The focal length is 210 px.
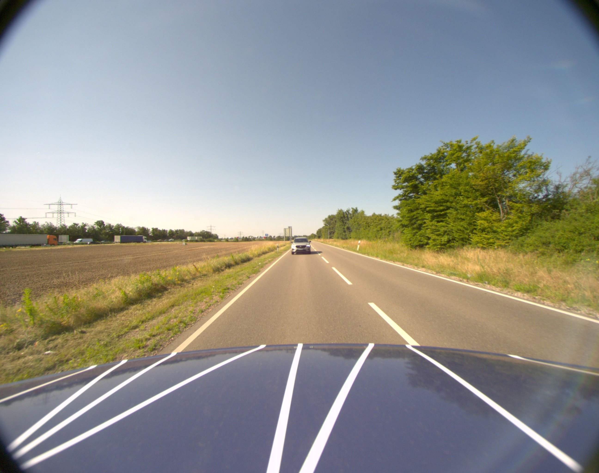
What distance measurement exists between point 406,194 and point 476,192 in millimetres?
6319

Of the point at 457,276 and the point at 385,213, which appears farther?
the point at 385,213

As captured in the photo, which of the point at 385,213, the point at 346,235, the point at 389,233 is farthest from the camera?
the point at 346,235

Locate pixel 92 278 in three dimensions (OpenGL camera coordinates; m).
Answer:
(-12.66, -2.42, -12.79)

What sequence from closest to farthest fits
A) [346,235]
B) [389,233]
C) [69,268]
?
1. [69,268]
2. [389,233]
3. [346,235]

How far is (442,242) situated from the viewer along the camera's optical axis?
1264cm

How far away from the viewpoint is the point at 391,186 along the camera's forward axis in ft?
56.2

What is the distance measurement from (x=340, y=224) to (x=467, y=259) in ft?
120

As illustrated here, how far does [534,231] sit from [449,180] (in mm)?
4635

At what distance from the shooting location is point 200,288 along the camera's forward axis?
7.66m

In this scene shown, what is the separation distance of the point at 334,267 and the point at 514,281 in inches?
271

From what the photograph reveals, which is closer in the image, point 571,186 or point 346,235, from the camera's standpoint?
point 571,186

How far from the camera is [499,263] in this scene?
901 centimetres

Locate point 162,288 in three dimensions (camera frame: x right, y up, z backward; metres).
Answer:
(-4.77, -1.72, -7.25)

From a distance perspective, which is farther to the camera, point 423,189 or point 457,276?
point 423,189

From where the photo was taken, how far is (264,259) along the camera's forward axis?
17898mm

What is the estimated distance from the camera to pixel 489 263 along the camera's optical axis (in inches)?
366

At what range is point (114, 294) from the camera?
20.8ft

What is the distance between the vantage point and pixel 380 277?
8.35 metres

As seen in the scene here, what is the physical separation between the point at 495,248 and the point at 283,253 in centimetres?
1765

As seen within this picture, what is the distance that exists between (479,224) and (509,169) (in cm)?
263

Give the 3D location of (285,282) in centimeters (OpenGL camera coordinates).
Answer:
(-57, -166, -802)

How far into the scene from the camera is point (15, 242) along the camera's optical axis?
198 ft
